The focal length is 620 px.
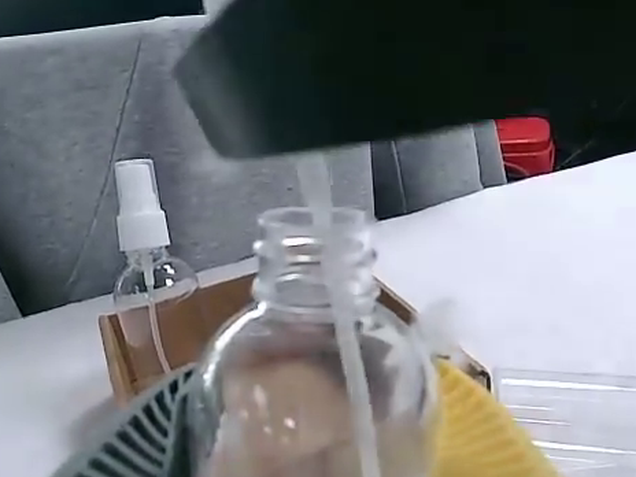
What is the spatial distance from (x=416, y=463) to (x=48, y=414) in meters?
0.318

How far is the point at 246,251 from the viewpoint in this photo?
1.666 feet

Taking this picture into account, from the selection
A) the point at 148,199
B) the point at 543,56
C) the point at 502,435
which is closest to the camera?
the point at 543,56

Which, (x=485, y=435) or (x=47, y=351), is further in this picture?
(x=47, y=351)

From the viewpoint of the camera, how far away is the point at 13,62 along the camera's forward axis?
415 millimetres

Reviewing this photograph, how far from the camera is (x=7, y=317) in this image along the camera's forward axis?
465 millimetres

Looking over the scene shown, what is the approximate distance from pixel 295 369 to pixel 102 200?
0.404 meters

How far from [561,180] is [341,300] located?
21.88 inches

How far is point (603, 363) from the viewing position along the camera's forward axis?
0.356 metres

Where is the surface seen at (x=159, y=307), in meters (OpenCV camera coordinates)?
(-0.077, 0.034, 0.296)

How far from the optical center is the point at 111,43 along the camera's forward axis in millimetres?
426

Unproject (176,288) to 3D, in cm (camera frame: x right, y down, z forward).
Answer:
(-7.0, 2.5, 30.3)

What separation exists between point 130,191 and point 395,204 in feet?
1.111

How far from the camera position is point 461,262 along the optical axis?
18.79 inches

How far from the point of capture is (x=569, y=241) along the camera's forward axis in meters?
0.490

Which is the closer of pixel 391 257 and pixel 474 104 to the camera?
pixel 474 104

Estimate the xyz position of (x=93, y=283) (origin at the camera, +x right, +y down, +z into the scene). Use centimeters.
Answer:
(-18.0, 3.6, 49.0)

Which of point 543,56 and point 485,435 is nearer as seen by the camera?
point 543,56

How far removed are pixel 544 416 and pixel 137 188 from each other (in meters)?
0.233

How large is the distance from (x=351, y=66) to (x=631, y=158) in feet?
2.145

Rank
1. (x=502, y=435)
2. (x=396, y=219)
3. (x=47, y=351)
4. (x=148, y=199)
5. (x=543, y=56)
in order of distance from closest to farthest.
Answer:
(x=543, y=56) → (x=502, y=435) → (x=148, y=199) → (x=47, y=351) → (x=396, y=219)

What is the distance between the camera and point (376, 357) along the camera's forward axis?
3.99 inches

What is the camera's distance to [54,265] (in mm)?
477
